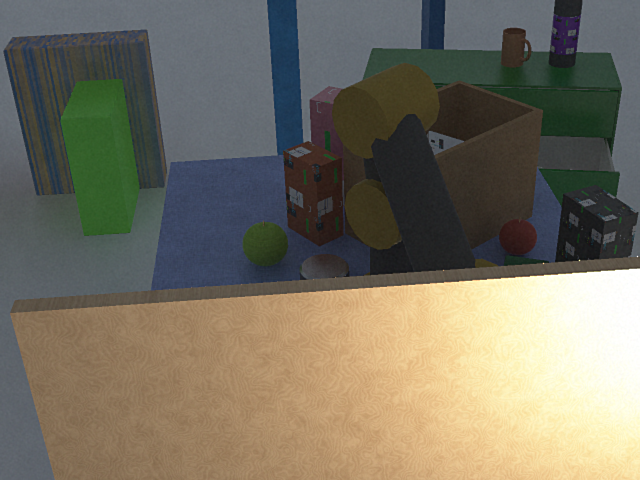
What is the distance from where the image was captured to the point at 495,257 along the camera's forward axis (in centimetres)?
160.0

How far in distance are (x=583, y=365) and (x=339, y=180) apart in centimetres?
81.0

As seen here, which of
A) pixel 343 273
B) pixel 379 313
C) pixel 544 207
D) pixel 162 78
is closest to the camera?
pixel 379 313

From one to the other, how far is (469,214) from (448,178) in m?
0.110

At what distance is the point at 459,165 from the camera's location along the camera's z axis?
150.2 cm

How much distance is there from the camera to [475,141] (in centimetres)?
150.5

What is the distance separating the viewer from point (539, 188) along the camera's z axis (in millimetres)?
1809

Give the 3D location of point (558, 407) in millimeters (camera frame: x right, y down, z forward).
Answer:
(238, 167, 897)

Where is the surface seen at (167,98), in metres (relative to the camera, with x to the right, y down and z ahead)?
(-0.748, -0.694, 4.399)

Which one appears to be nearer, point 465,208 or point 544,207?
point 465,208

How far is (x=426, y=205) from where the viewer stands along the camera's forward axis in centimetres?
120.8

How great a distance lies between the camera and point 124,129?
3336 millimetres

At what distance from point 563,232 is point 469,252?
307 mm

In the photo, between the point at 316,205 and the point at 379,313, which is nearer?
the point at 379,313

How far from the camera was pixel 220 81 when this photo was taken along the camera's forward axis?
179.67 inches

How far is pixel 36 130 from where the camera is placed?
344.4 centimetres

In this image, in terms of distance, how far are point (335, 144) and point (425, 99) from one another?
438mm
